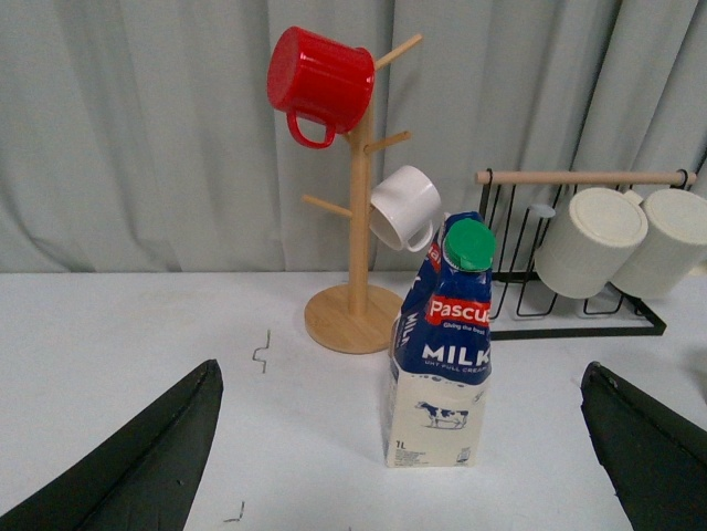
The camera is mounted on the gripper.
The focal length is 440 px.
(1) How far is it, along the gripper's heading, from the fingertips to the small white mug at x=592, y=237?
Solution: Roughly 0.291 m.
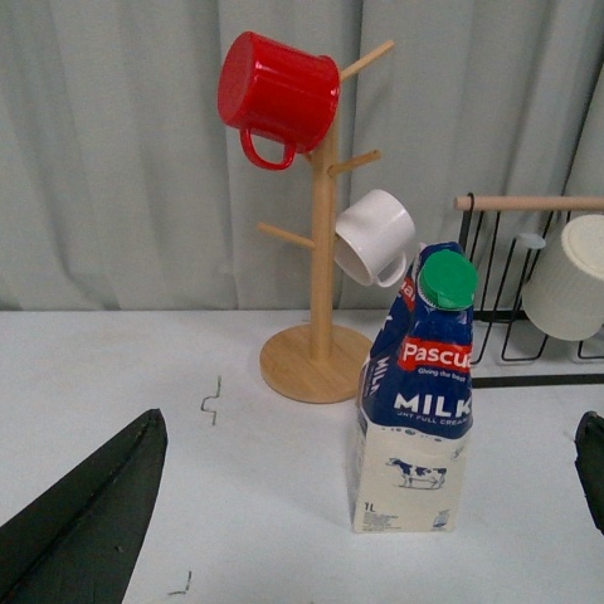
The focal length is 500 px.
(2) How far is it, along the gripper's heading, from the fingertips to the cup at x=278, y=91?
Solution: Roughly 0.295 m.
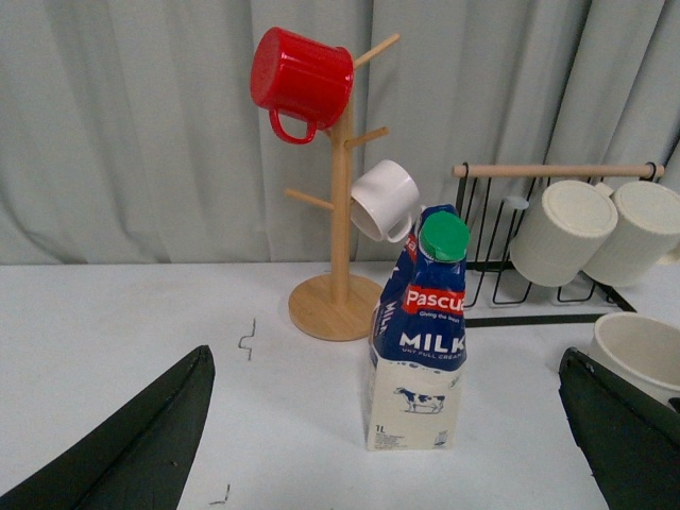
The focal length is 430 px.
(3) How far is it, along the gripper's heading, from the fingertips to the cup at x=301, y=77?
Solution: Roughly 0.295 m.
